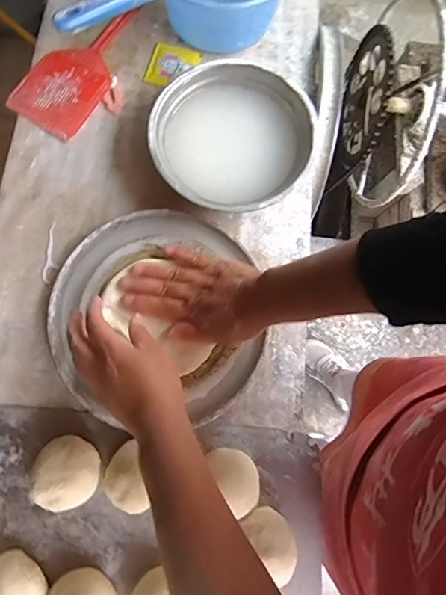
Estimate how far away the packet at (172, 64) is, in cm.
59.7
